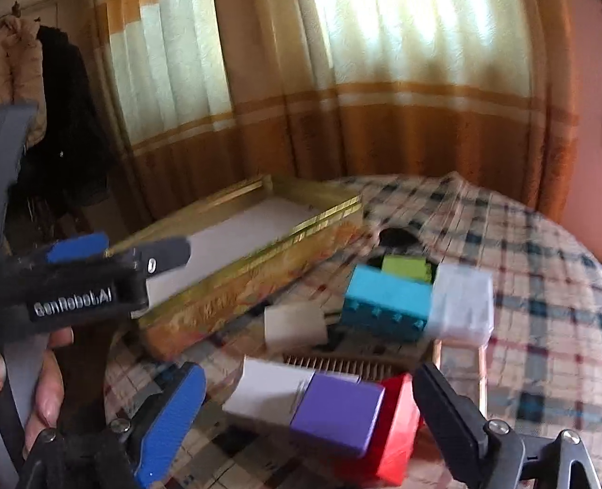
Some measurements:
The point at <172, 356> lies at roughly 20.9 cm from the camera.
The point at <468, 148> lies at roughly 60.0 cm from the camera.
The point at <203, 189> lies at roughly 117.2 cm from the camera.
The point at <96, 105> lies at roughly 120.6 cm from the camera.
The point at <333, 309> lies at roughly 25.0 cm from the camera.
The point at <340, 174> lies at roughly 83.4 cm from the camera.
